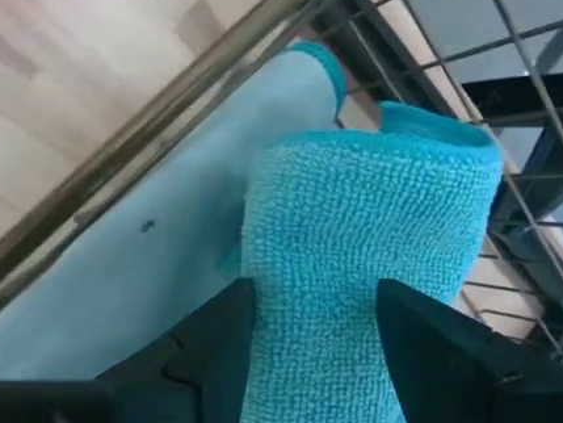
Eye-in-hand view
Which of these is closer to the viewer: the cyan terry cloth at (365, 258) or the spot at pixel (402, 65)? The cyan terry cloth at (365, 258) is nearer the lens.
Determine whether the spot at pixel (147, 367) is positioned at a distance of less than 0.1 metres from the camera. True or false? true
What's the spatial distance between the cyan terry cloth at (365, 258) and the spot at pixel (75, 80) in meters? Roughly 0.135 metres.
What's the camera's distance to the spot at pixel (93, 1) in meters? It's roughly 0.165 metres from the lens.
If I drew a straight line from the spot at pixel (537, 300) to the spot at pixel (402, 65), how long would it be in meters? About 0.192 metres apart.
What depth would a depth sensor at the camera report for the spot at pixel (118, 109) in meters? 0.175 metres, roughly.
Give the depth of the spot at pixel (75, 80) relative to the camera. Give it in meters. Maybe 0.168 metres.
